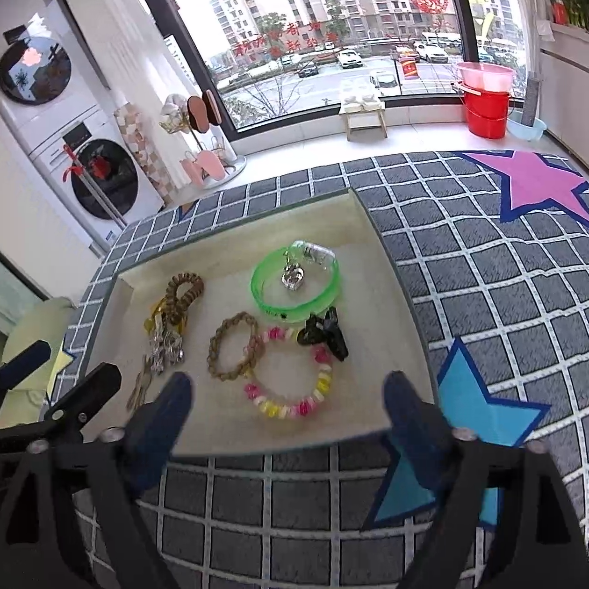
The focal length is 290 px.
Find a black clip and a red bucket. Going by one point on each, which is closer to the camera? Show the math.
Black clip: pixel (319, 330), depth ≈ 18.9 cm
Red bucket: pixel (485, 109), depth ≈ 104.5 cm
Compare the depths: 18.9 < 104.5
Answer: black clip
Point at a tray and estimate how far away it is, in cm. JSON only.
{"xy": [376, 317], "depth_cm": 20.1}
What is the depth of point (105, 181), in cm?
126.0
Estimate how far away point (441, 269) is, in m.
0.21
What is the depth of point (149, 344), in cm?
25.7
